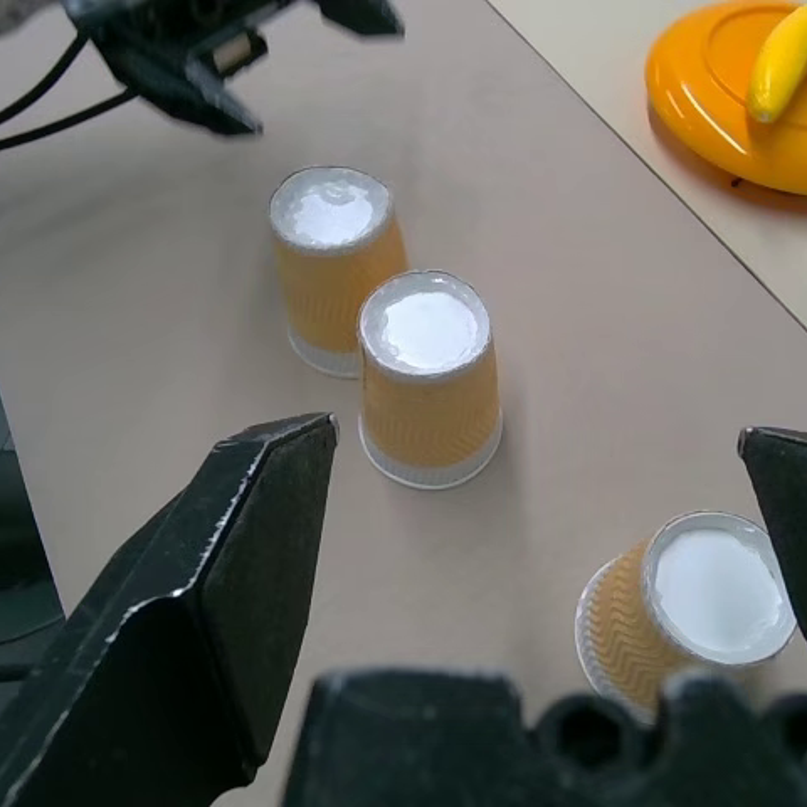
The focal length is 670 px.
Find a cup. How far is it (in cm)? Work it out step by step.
Location: (337, 231)
Edge pixels: (281, 280), (405, 260)
Apparent span = sqrt((405 - 281)**2 + (280 - 260)**2) = 126 px
Physical span ~ 5.7 cm
Distance = focal length * physical span / apparent span = 670 * 5.7 / 126 = 30.3 cm
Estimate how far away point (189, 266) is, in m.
0.372
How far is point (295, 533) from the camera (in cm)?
8.0
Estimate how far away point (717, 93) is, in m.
0.422
